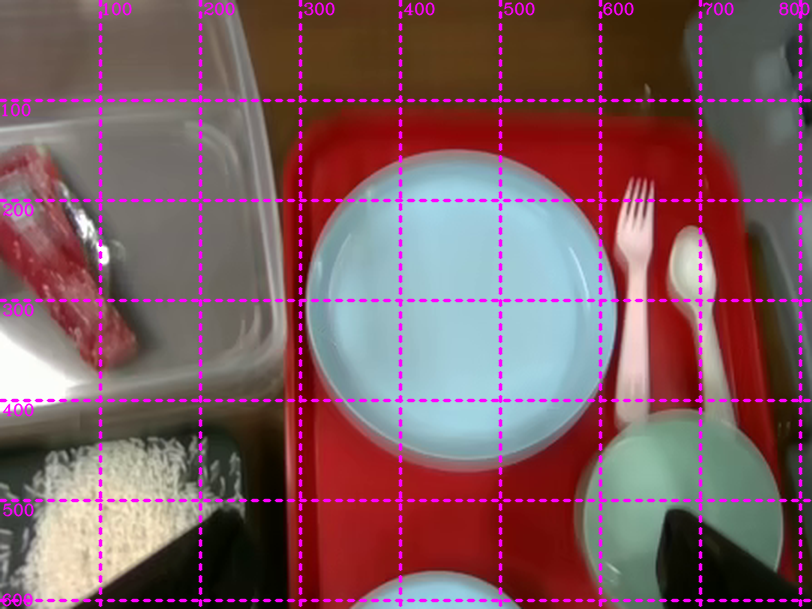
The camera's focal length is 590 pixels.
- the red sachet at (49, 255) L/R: Left
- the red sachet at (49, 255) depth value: 321 millimetres
